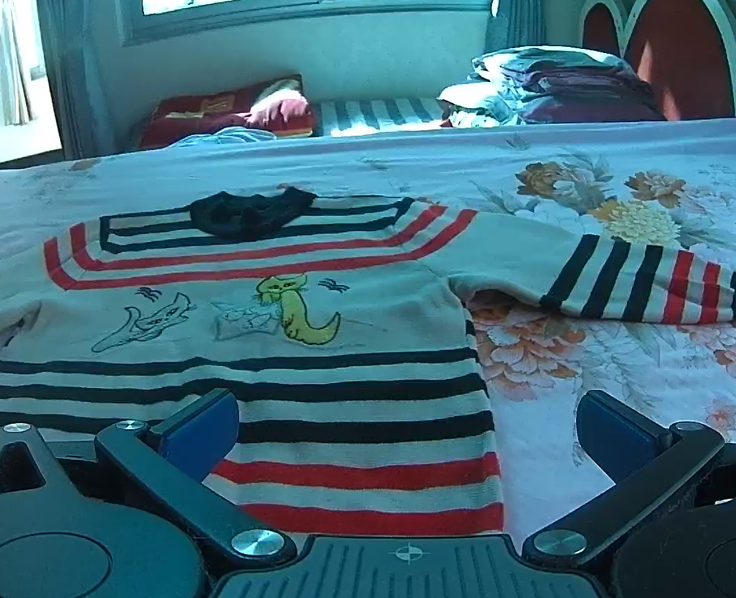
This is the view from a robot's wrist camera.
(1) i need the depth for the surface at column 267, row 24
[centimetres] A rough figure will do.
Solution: 186 cm.
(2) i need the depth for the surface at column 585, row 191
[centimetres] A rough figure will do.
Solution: 62 cm.
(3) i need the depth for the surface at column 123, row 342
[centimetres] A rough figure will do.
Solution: 42 cm.
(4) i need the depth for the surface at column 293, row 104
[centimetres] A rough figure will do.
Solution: 164 cm.
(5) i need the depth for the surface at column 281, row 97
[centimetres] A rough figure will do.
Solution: 168 cm.
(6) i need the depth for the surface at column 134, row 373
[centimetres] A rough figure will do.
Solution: 39 cm.
